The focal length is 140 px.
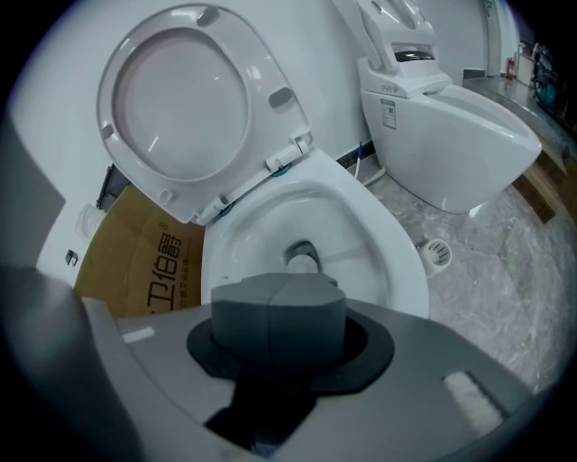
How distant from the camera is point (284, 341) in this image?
0.05 m

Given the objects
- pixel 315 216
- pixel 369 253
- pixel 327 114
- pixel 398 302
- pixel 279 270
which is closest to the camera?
pixel 398 302

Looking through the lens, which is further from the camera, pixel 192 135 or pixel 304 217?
pixel 304 217

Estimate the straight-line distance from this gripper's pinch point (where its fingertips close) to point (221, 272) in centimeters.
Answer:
21.6

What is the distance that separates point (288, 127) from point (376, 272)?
0.27 meters

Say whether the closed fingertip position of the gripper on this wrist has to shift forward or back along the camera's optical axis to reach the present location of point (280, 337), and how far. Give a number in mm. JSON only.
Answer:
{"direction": "back", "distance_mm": 60}

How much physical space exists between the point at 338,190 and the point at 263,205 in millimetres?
170

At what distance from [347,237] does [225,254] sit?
0.862 feet

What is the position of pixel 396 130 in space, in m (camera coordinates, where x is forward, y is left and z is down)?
(0.324, -0.356, -0.330)

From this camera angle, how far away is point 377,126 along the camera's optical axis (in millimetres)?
400

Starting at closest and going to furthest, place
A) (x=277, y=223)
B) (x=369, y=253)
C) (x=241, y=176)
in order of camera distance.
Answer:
1. (x=369, y=253)
2. (x=241, y=176)
3. (x=277, y=223)

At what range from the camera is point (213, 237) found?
30.4 centimetres

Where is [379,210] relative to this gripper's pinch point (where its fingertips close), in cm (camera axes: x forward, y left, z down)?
(4.4, -11.8, -7.6)

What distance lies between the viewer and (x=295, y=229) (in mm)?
358

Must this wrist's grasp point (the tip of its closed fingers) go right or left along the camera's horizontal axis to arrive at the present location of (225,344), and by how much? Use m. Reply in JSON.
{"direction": "left", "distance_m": 0.022}

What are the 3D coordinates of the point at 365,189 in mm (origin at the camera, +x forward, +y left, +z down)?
(174, -107, -57)

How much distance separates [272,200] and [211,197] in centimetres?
13.8

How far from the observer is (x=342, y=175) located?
205mm

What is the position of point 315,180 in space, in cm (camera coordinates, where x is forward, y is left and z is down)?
(23.1, -4.7, -8.5)

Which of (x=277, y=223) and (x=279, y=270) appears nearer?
(x=277, y=223)

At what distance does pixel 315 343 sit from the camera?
0.05 metres

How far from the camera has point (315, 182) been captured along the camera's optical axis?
0.23 m

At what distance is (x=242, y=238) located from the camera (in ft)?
1.07

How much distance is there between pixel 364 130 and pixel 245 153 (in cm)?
67.3

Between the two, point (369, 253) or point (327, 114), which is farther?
point (327, 114)

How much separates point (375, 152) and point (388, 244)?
799 mm

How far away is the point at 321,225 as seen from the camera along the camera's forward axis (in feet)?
1.02
